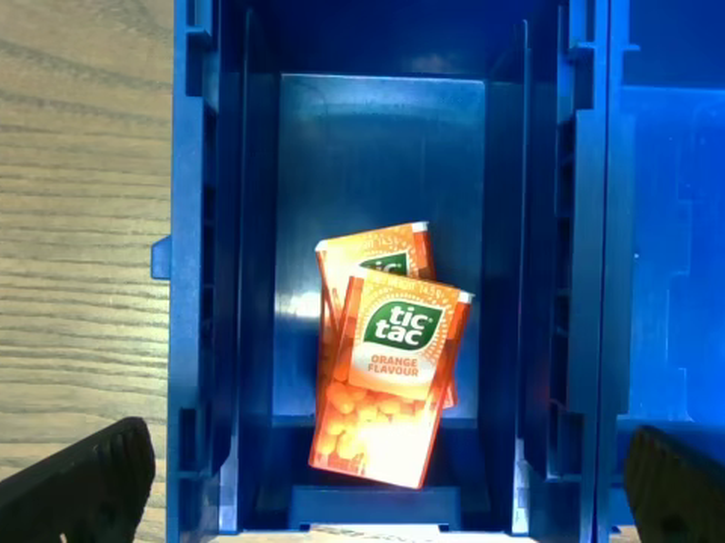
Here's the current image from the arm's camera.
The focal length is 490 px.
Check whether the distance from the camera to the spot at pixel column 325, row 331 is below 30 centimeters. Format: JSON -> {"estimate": true}
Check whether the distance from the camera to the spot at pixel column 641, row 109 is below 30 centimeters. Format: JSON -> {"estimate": true}
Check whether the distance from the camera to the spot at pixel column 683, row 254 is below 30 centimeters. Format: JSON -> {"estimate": true}
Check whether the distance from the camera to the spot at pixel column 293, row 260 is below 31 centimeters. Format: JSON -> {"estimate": true}
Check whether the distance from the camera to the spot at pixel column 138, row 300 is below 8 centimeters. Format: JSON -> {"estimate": false}
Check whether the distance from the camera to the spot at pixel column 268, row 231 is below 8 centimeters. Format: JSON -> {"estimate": false}
